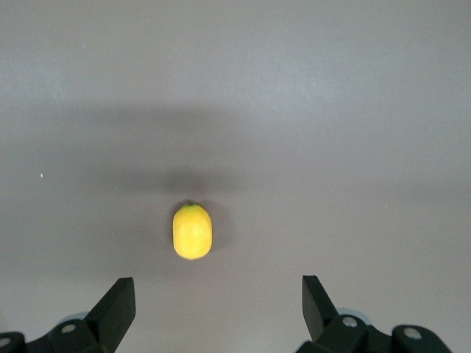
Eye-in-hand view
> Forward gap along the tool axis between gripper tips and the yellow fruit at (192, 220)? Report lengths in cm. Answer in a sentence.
Along where the gripper points, the separation between its tips and the yellow fruit at (192, 220) is 24.8 centimetres.
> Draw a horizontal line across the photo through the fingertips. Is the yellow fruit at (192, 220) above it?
Yes.
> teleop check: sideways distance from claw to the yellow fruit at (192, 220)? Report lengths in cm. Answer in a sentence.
For the fingers to line up with the yellow fruit at (192, 220), the hand should shift 5.2 centimetres to the left.
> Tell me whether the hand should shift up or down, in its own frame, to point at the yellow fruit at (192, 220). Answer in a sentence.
For pointing at the yellow fruit at (192, 220), the required vertical shift in gripper coordinates is down.
